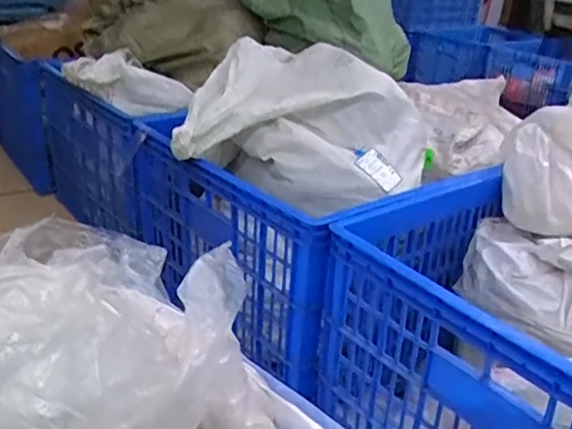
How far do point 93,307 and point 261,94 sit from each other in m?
1.119

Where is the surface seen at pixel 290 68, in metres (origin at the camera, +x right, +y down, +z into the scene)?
(0.012, -0.356, 1.465)

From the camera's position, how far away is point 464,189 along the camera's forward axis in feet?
4.160

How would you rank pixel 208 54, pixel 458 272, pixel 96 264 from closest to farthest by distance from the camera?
pixel 96 264 → pixel 458 272 → pixel 208 54

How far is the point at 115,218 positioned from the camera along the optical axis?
1687 mm

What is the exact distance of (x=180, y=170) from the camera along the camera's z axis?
135.1cm

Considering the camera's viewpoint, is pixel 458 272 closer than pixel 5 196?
Yes

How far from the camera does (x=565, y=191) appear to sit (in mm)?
1200

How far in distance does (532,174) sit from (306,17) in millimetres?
814

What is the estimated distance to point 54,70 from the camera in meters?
1.724

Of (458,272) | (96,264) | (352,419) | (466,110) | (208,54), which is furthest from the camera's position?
(208,54)

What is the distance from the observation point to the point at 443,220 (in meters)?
1.266

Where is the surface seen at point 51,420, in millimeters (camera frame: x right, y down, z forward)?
(-122, 107, 313)

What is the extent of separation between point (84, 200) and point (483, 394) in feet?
4.278

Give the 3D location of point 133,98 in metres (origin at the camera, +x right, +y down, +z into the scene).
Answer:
(-0.391, -0.297, 1.547)

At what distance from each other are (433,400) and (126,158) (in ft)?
3.173

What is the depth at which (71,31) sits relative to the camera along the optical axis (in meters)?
1.967

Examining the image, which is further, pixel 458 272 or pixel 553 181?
pixel 458 272

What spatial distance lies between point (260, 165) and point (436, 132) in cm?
48.0

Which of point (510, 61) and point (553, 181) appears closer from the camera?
point (553, 181)

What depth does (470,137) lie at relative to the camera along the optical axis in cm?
151.6

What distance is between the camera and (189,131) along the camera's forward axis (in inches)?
47.73

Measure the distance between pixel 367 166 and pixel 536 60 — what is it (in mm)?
1080
